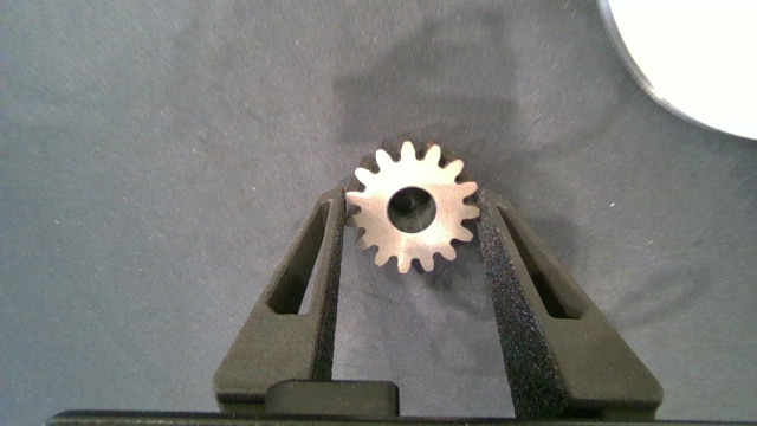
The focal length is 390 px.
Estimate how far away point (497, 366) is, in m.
0.17
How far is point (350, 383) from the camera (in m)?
0.06
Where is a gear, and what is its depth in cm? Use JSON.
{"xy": [411, 217], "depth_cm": 13.5}
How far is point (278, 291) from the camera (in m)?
0.08
